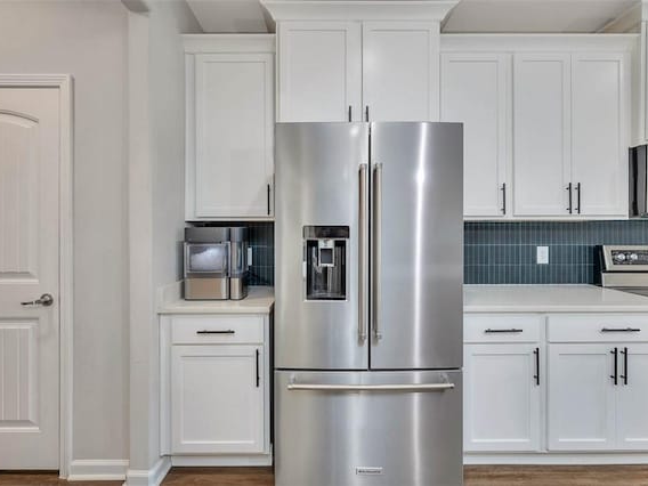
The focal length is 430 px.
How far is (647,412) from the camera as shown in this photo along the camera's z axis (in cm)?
224

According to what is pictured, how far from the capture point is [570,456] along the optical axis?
7.66 ft

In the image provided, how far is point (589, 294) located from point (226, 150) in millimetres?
2372

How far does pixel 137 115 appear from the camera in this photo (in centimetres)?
216

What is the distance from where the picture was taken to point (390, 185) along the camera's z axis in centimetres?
207

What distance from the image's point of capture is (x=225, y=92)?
265cm

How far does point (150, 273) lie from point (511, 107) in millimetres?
2292

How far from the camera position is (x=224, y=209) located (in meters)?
2.68

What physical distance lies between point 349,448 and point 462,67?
2.26 m

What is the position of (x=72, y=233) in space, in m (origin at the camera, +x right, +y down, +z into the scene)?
(-1.31, -0.05, 2.26)

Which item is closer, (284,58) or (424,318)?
(424,318)

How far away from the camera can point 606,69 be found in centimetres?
261

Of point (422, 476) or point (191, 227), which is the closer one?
point (422, 476)

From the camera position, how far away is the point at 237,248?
2.53 metres

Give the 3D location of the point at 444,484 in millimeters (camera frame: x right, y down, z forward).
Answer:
(583, 1168, 2077)

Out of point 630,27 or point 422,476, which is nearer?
point 422,476

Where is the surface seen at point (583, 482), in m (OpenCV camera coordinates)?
(1.34, 1.23, 2.20)

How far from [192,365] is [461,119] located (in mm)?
2102

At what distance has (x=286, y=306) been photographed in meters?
2.09

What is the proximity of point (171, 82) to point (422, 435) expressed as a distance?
90.6 inches

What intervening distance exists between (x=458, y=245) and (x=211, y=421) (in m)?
1.54
